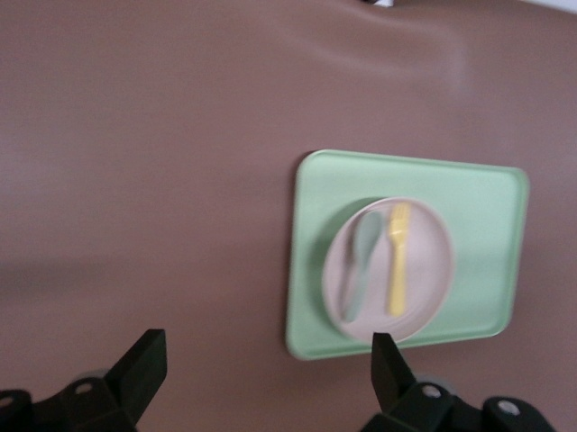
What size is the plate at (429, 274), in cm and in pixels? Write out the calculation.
Actual size ~ 19.6 cm
Edges: (364, 341), (412, 199)
Size in the image = sqrt((412 - 364)**2 + (341 - 199)**2) = 150 px
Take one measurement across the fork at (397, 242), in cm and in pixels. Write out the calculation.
Actual size ~ 14.8 cm
Edges: (394, 315), (399, 203)
Size in the image = sqrt((399 - 394)**2 + (315 - 203)**2) = 112 px
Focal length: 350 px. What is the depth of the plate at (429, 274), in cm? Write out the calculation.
Distance = focal length * actual size / size in the image = 350 * 19.6 / 150 = 45.7 cm
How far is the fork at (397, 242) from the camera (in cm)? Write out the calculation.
Distance = focal length * actual size / size in the image = 350 * 14.8 / 112 = 46.2 cm
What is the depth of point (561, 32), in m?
0.52
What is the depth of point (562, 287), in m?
0.58
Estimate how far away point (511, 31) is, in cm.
49.0
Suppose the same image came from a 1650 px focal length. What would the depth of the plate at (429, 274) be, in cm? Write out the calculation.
Distance = focal length * actual size / size in the image = 1650 * 19.6 / 150 = 215.6 cm
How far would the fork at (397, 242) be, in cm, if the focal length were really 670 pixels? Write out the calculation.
Distance = focal length * actual size / size in the image = 670 * 14.8 / 112 = 88.5 cm
